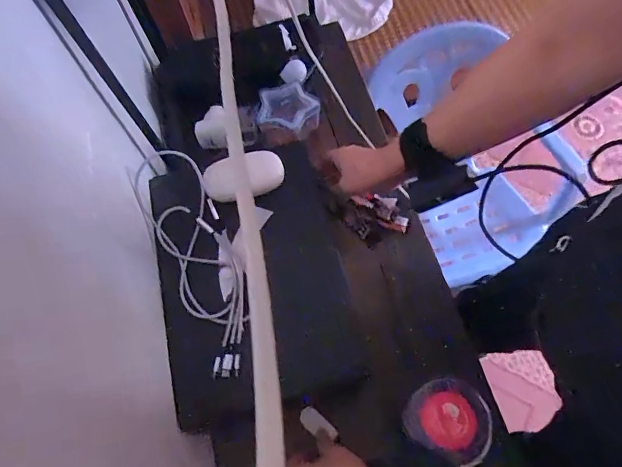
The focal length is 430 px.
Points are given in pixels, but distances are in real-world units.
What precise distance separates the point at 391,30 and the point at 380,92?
1.504ft

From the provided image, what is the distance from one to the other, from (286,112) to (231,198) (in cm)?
13.6

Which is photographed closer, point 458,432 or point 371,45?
point 458,432

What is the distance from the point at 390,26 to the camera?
1185mm

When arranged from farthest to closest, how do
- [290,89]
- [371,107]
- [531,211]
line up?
[531,211], [371,107], [290,89]

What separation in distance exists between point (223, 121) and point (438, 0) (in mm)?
899

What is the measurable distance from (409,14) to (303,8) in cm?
30.0

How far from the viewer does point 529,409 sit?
102.2 cm

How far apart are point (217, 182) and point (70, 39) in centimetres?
20.0

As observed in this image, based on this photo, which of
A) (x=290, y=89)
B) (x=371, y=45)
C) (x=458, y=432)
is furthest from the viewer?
(x=371, y=45)

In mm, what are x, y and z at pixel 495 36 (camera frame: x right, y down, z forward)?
(355, -379, 835)

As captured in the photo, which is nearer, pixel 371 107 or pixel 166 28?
pixel 166 28

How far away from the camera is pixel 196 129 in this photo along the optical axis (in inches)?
26.11

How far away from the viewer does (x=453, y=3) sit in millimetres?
1243

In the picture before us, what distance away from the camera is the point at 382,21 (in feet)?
3.771

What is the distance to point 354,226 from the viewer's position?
62.2 cm

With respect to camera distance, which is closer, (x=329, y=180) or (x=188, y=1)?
(x=329, y=180)

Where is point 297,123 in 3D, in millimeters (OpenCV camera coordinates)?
(-18, -142, 559)

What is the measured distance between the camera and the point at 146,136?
532 millimetres

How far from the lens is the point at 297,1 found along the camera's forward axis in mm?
1171

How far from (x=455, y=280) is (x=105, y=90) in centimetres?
74.0

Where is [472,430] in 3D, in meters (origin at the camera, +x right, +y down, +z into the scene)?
(0.162, 0.197, 0.433)

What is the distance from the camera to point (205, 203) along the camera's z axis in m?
0.514
